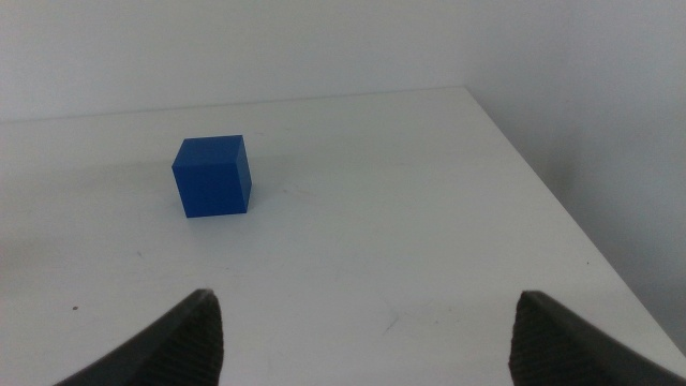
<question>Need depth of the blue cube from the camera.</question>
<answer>15.4 inches</answer>
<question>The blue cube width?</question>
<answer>2.5 inches</answer>
